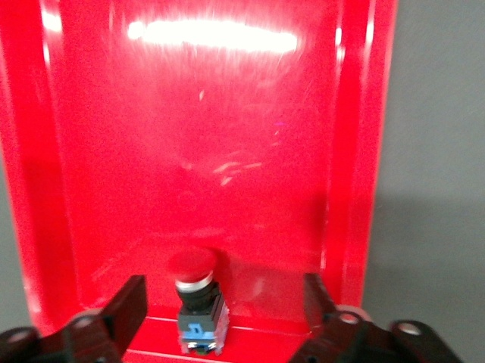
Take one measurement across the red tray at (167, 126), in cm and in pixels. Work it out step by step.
Real size ≈ 26.3 cm
Edges: (8, 181), (375, 181)
Size in pixels = 375 - 8 = 367 px
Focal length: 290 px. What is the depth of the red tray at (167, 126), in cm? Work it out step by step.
Depth = focal length · real size / size in pixels = 290 · 26.3 / 367 = 20.8 cm
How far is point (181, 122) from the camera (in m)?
0.218
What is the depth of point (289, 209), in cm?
22.2
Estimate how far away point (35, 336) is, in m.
0.099
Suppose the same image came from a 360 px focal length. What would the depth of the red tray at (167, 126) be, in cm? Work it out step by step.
Depth = focal length · real size / size in pixels = 360 · 26.3 / 367 = 25.8 cm
